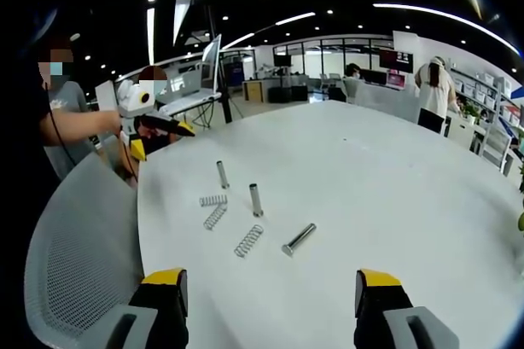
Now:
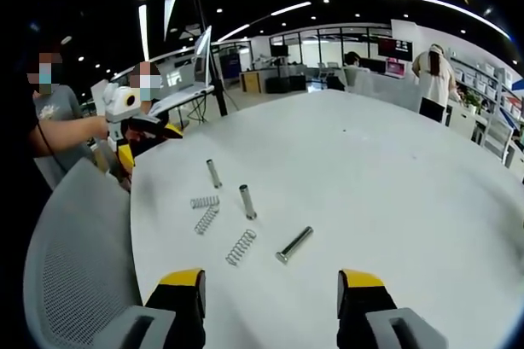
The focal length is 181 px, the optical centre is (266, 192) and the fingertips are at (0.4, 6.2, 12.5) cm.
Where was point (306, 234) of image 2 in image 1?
[310, 230]
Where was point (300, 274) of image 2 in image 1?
[305, 266]
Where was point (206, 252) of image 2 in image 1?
[214, 246]
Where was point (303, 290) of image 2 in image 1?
[308, 280]
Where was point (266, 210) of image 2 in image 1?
[272, 210]
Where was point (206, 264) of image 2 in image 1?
[214, 257]
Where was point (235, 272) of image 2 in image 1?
[243, 264]
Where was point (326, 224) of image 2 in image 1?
[328, 222]
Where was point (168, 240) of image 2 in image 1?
[176, 234]
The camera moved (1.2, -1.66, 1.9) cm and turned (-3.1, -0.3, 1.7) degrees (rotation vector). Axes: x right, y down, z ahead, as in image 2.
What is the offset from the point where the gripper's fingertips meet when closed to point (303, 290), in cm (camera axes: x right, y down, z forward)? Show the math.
Same point in image 1: (308, 280)
Lens distortion: too large to triangulate
Depth ~ 17.4 cm
Right of the camera ~ 4.1 cm
Down from the camera ~ 10.7 cm
From the fingertips = (right, down, depth) - fingertips = (4.1, 10.7, 17.4) - (0.4, 6.2, 12.5) = (3.7, 4.5, 4.9) cm
If I closed now, would that point be between the fingertips? no
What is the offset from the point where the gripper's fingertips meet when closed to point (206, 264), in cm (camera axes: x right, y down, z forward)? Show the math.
Same point in image 1: (214, 257)
Lens distortion: too large to triangulate
Depth ~ 21.3 cm
Right of the camera ~ -7.8 cm
Down from the camera ~ 9.5 cm
From the fingertips = (right, down, depth) - fingertips = (-7.8, 9.5, 21.3) - (0.4, 6.2, 12.5) = (-8.2, 3.3, 8.8) cm
If I closed now, would that point be between the fingertips? no
